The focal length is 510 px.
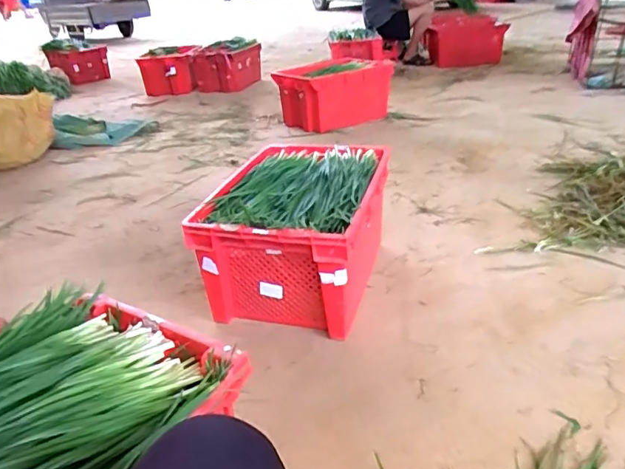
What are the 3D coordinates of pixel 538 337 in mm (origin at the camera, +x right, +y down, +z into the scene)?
(561, 257, 1287)

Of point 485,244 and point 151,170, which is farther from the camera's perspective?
point 151,170

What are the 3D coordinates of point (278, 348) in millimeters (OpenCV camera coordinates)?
(-87, 285, 1271)

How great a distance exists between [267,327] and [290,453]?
0.406 m

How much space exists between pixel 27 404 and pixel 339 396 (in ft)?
2.146

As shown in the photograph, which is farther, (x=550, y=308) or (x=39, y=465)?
(x=550, y=308)

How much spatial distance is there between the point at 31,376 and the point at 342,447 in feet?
1.947

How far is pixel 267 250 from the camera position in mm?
1235

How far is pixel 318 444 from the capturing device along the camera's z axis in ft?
3.357

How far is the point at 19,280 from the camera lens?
1661 mm

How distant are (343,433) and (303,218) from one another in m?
0.498

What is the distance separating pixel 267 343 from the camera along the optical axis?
128.5 cm

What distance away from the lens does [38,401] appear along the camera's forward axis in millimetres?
679

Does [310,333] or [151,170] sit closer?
[310,333]

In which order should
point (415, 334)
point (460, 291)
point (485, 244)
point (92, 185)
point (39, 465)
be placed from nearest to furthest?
point (39, 465) → point (415, 334) → point (460, 291) → point (485, 244) → point (92, 185)

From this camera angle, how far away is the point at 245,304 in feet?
4.540

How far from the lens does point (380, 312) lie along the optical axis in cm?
141.3

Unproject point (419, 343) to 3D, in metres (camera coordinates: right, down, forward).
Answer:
(0.267, 0.271, 1.278)

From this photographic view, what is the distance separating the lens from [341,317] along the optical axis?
128.1 cm

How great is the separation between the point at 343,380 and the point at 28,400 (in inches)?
27.15

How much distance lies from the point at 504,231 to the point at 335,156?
0.664m

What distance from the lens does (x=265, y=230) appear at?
1.180 m

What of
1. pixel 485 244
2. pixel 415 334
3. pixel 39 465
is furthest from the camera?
pixel 485 244
